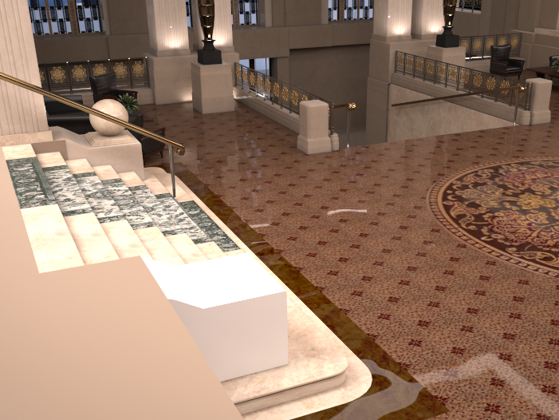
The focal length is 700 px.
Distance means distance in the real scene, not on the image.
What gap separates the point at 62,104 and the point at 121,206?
618cm

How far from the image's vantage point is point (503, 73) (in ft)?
58.6

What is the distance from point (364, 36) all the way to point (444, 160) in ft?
47.0

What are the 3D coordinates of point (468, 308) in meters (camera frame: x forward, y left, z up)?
(6.72, -1.85, -0.96)

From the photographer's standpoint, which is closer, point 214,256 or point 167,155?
point 214,256

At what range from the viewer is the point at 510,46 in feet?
60.0

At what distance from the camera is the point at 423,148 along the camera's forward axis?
1220 cm

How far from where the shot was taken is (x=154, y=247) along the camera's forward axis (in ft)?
22.5

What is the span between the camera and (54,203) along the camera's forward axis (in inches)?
272

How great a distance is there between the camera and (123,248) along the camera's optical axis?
21.4 feet

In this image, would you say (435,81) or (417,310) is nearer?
(417,310)

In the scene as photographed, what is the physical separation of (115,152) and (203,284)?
4.46m

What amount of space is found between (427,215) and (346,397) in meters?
4.20

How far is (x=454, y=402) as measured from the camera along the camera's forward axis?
5.30m

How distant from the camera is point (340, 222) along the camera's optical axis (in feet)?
29.4

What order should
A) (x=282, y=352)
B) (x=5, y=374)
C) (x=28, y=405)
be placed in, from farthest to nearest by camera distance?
1. (x=282, y=352)
2. (x=5, y=374)
3. (x=28, y=405)

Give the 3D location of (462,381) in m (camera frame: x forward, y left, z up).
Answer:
(5.56, -1.49, -1.39)

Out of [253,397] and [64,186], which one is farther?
[64,186]

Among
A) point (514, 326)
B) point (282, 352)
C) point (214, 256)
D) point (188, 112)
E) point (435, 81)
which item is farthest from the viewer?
point (435, 81)

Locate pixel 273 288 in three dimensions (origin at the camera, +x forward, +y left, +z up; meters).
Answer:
(5.43, 0.04, -0.61)

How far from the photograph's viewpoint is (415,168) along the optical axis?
36.3ft

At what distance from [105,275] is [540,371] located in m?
3.59

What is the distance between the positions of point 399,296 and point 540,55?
47.5ft
